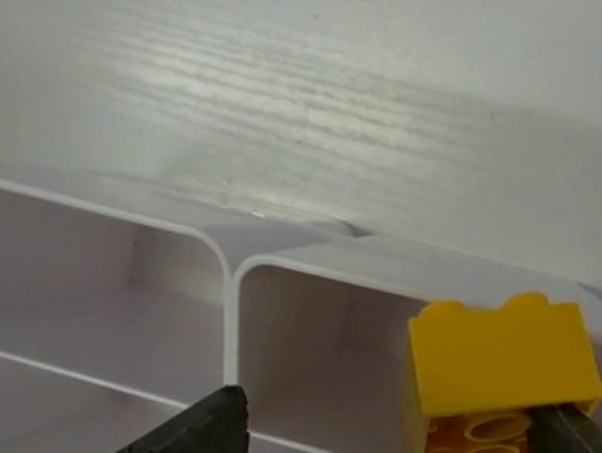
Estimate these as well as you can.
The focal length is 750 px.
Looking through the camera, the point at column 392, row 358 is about twenty-seven centimetres away.
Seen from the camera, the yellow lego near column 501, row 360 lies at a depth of thirteen centimetres.
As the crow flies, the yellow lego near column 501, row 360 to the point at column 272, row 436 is eight centimetres.
